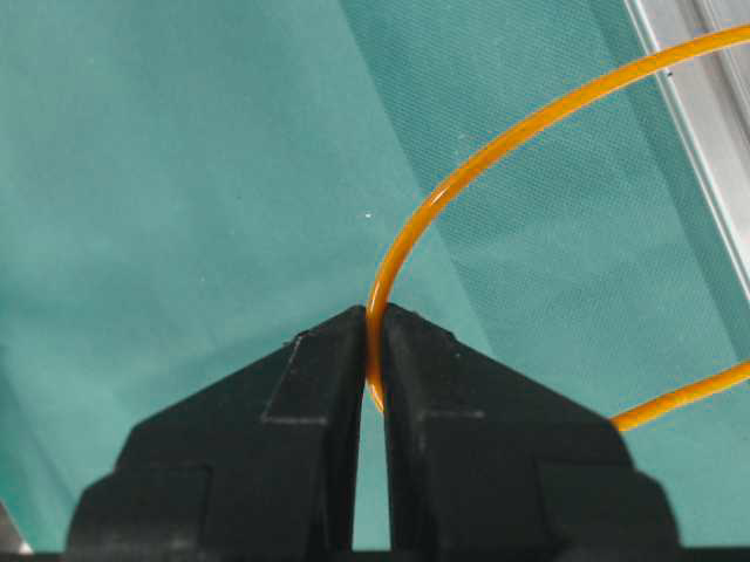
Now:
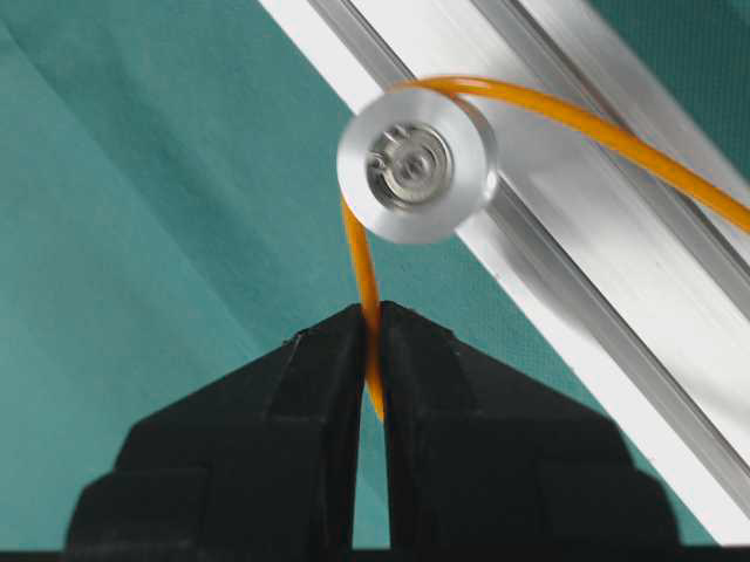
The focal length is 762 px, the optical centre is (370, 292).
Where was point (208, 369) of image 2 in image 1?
out of view
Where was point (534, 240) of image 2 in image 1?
out of view
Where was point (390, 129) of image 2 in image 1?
out of view
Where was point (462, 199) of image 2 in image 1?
out of view
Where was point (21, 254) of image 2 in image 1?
out of view
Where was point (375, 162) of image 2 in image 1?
out of view
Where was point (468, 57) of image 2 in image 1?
out of view
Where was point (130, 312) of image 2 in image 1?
out of view
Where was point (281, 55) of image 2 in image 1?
out of view
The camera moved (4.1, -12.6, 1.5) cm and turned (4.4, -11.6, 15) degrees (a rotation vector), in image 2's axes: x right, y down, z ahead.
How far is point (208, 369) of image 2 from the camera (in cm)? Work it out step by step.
Match in image 1: out of view, so can't triangulate
Depth: about 27.7 cm
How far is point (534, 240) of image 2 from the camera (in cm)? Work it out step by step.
Match in image 1: out of view, so can't triangulate
Depth: about 19.6 cm
